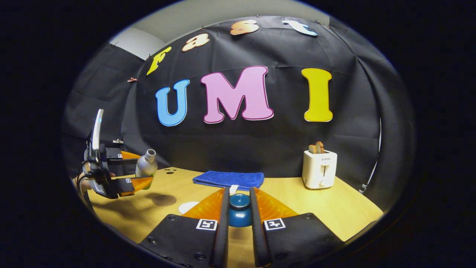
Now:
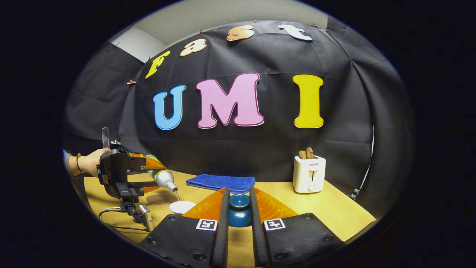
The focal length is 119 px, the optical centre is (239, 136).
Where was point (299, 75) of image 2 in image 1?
[307, 69]
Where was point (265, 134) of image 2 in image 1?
[274, 128]
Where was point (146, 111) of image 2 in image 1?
[148, 107]
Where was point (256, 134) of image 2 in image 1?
[265, 128]
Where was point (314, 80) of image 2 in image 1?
[322, 74]
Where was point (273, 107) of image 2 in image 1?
[282, 100]
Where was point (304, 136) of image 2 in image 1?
[313, 131]
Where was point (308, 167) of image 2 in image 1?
[320, 162]
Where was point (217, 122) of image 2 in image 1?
[224, 116]
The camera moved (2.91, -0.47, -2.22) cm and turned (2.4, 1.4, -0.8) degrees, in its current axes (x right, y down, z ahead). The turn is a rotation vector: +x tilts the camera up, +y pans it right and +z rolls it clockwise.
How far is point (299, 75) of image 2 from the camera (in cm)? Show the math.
In image 1: (307, 69)
Lens distortion: too large to triangulate
Depth by eye: about 47.3 cm
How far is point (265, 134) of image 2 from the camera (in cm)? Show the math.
In image 1: (274, 128)
Lens distortion: small
Corrected for the turn = (274, 128) rotated by (-2.4, -1.4, 0.8) degrees = (271, 133)
Shift in x = 271 - 265 = 6 px, too small to triangulate
Depth by eye: about 57.8 cm
